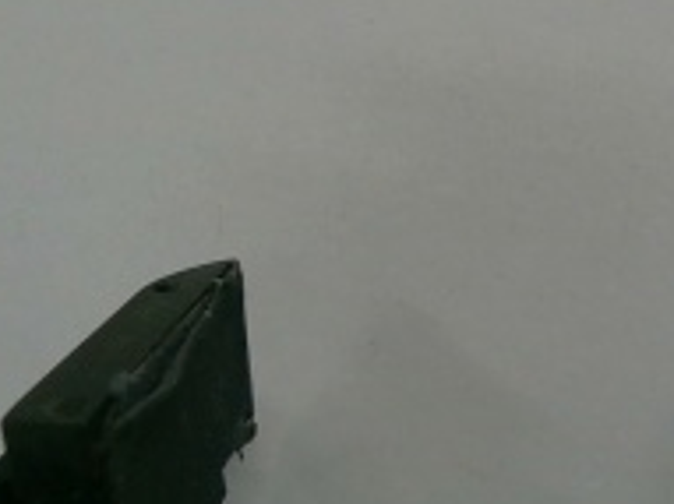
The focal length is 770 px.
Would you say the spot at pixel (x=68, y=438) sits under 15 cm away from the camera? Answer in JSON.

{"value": true}

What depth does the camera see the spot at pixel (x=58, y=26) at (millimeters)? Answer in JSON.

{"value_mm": 169}

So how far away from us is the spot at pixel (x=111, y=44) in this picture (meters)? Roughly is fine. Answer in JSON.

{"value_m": 0.16}

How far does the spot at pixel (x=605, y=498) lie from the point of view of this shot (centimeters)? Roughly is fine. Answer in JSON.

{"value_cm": 10}

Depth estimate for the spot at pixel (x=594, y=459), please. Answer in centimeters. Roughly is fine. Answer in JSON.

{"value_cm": 10}

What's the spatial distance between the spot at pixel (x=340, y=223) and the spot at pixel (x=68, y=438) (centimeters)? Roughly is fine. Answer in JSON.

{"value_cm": 7}

